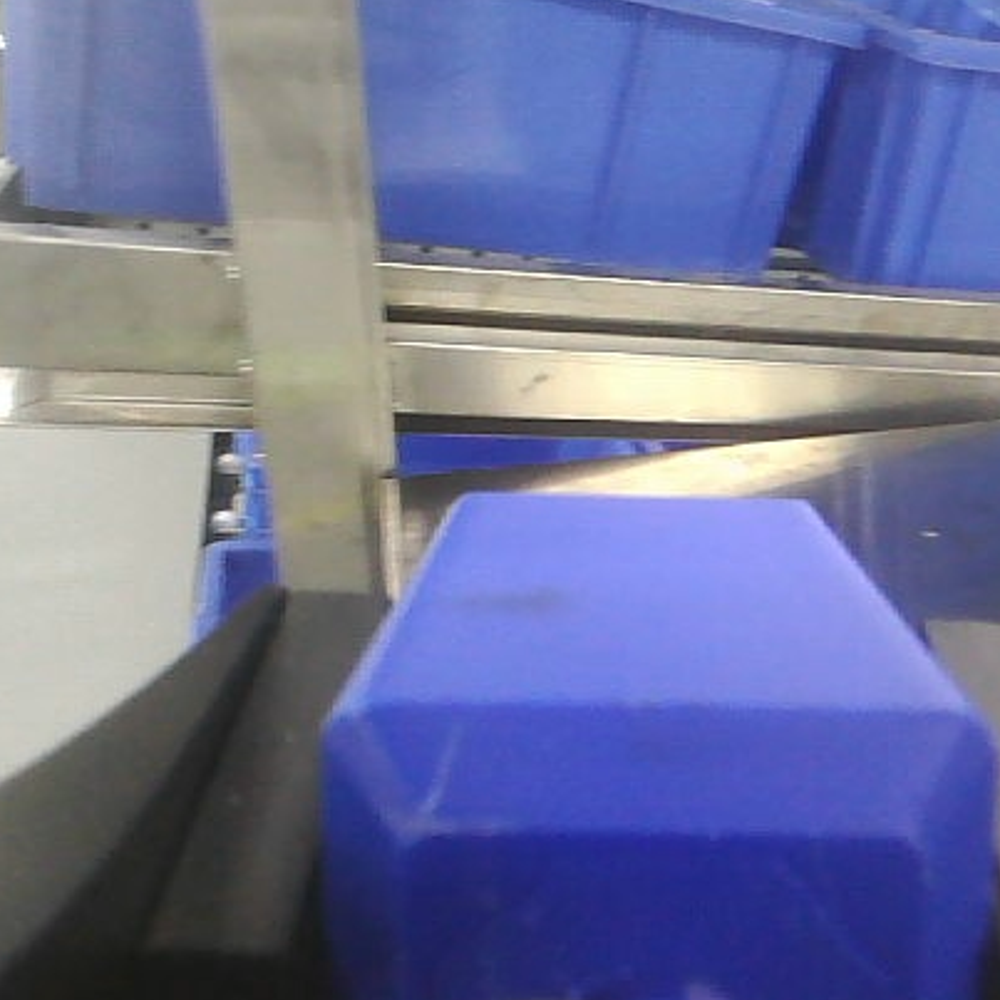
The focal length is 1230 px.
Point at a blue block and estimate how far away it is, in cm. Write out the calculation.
Position in the image: (658, 780)
Edges: (326, 786), (993, 786)
Size in the image = 993 - 326 = 667 px
Actual size ≈ 4.1 cm
Depth = focal length · actual size / size in the image = 1230 · 4.1 / 667 = 7.6 cm
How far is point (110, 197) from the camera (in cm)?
62.6
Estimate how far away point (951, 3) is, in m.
0.71
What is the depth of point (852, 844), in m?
0.07
